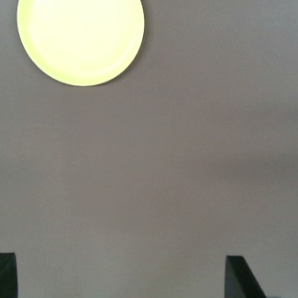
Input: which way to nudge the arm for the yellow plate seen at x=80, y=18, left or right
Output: Left
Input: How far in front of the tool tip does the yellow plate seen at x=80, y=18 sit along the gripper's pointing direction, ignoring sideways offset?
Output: 389 millimetres
